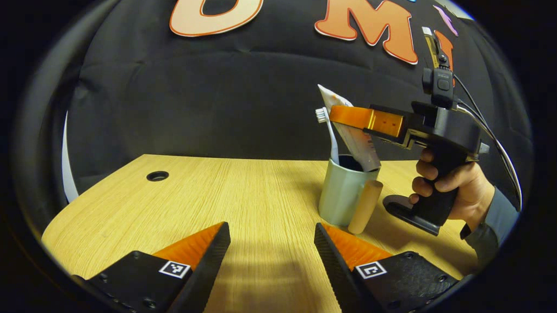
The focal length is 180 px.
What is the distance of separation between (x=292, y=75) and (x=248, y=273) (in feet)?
1.518

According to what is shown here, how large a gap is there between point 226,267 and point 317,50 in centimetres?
53.2

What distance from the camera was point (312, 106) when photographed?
443 mm

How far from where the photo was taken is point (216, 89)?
401mm

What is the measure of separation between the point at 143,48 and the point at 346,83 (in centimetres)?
62.1

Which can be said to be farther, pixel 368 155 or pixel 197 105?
pixel 197 105

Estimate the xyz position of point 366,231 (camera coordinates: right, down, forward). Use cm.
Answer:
(14.8, 14.2, 23.8)

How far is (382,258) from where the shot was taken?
7.7 cm

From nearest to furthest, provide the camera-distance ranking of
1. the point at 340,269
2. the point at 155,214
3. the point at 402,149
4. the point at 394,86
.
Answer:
the point at 340,269
the point at 155,214
the point at 394,86
the point at 402,149

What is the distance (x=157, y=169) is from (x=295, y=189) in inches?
14.35

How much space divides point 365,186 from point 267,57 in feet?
1.279

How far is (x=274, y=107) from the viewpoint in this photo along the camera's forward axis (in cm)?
43.8

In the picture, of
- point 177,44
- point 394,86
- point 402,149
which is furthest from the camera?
point 402,149

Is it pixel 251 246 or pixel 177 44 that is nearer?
pixel 251 246

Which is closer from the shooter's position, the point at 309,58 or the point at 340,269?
the point at 340,269

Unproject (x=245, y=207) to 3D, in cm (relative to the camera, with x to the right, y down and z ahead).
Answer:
(-5.8, 10.4, 29.6)

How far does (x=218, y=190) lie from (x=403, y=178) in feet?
1.708

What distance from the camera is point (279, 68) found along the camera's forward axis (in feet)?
1.267

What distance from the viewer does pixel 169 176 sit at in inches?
14.32

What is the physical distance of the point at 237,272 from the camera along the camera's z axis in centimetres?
16.2

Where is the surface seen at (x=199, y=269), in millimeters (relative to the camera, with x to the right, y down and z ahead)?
(-44, 74, 72)

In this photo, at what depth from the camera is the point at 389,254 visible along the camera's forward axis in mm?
80

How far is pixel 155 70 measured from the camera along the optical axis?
0.348 m
